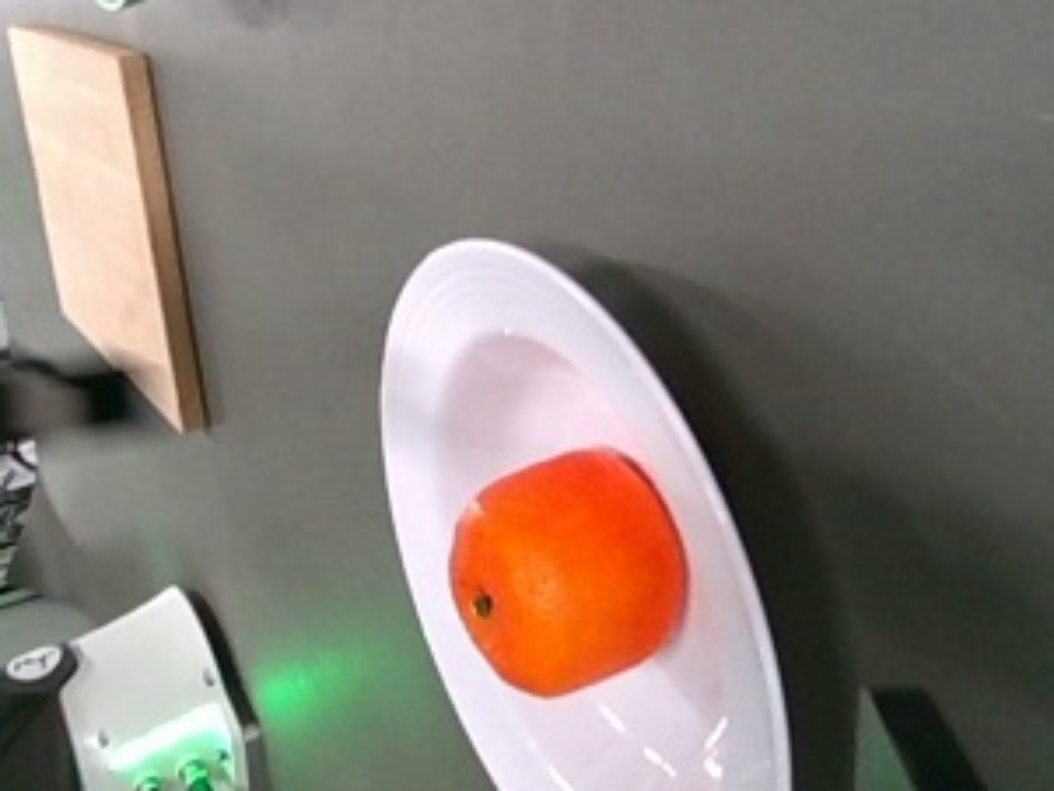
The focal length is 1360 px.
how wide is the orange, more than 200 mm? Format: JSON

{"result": false}

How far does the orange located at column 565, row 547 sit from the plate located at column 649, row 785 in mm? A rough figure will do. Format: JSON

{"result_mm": 98}

